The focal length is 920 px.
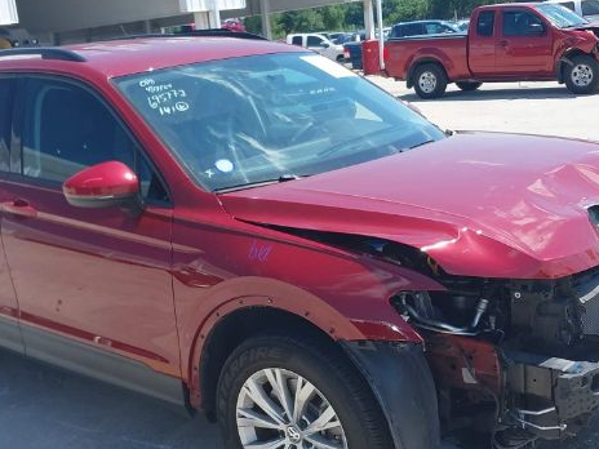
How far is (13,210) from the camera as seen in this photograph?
453 cm

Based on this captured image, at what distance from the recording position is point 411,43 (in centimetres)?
2060

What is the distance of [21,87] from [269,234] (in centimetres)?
187

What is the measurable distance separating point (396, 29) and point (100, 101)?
71.8 feet

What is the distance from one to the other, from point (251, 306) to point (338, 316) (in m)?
0.43

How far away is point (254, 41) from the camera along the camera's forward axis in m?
5.11

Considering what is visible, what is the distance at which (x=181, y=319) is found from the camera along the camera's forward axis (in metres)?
3.82

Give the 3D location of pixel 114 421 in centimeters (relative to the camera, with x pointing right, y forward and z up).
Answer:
(-99, 483, -105)

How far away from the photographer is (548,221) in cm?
340

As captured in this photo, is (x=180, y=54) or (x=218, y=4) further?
(x=218, y=4)

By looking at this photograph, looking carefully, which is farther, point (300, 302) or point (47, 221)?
point (47, 221)

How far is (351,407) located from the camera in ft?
10.7

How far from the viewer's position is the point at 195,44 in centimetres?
486

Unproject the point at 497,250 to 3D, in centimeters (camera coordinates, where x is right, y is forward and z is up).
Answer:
(68, 318, -9)

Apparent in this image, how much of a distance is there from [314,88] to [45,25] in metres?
23.1

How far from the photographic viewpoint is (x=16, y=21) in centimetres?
1648

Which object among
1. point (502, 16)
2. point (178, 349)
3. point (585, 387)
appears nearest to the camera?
point (585, 387)

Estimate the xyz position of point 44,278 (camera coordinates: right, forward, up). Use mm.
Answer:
(-1252, 4456, -263)

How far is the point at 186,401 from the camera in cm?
398

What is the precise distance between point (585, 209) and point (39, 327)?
2.69 meters

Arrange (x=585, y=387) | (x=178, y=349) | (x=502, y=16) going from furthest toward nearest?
1. (x=502, y=16)
2. (x=178, y=349)
3. (x=585, y=387)

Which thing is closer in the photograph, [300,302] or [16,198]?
[300,302]

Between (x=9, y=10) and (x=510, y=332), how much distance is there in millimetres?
14769
